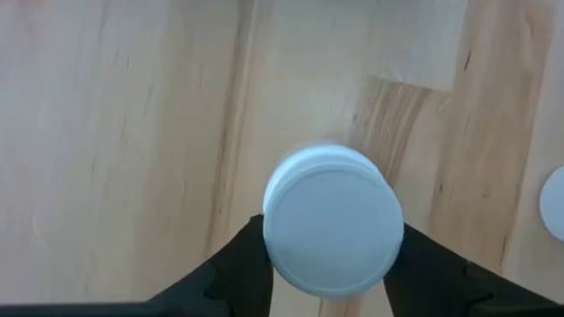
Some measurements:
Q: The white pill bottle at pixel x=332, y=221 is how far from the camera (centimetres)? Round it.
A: Roughly 8 cm.
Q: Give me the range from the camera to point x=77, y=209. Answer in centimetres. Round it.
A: Roughly 17 cm.
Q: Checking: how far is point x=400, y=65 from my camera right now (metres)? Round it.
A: Roughly 0.17 m.
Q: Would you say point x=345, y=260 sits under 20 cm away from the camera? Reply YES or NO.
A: YES.
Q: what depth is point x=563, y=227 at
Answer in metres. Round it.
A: Roughly 0.16 m.
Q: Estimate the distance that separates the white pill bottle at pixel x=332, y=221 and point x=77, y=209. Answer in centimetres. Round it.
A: Roughly 14 cm.
